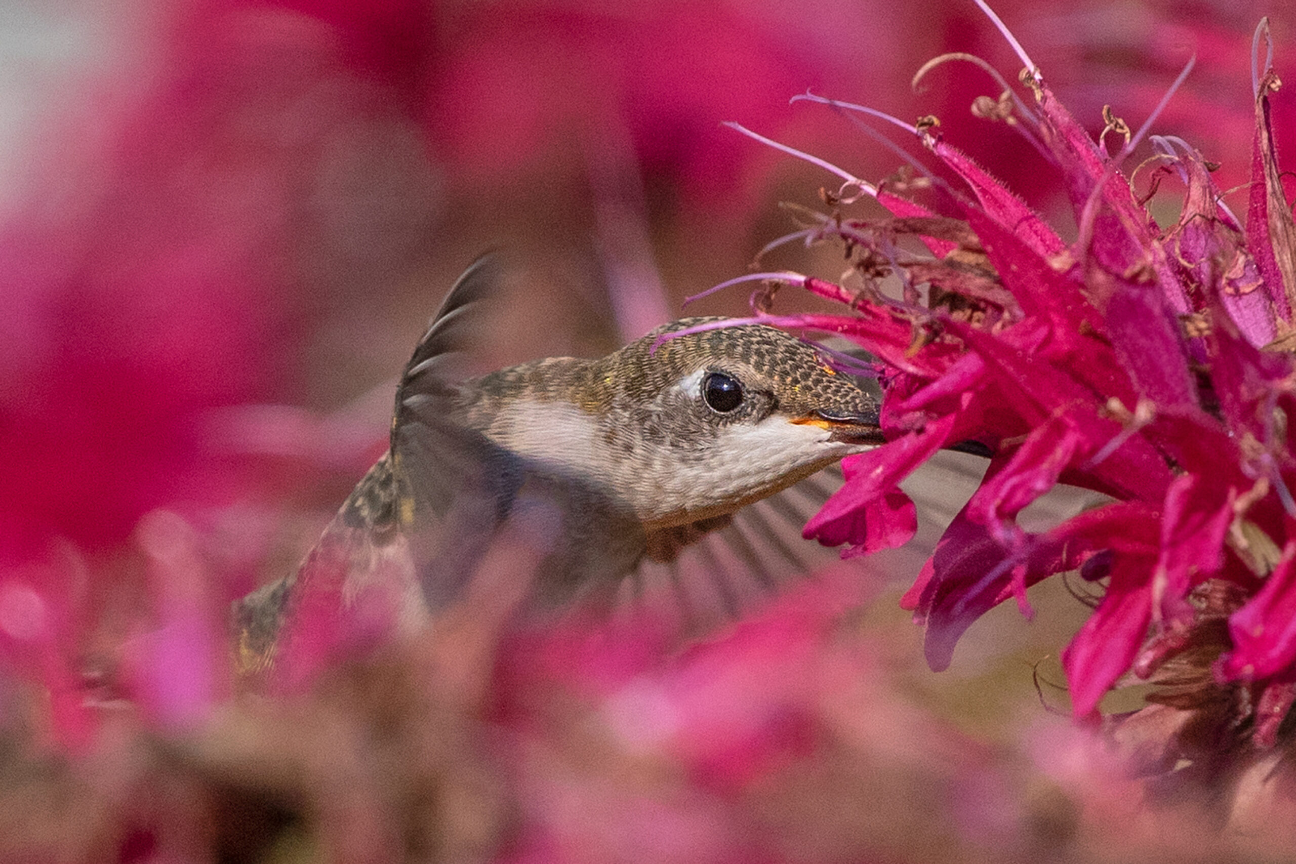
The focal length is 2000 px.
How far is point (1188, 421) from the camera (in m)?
0.11
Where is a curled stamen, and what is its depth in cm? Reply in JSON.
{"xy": [1118, 161], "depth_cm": 11.7}
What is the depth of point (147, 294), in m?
0.20
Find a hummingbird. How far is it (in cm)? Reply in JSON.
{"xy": [587, 466], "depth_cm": 15.3}
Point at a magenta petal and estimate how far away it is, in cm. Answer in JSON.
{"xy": [1003, 574], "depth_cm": 11.8}
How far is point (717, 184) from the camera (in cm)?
19.9
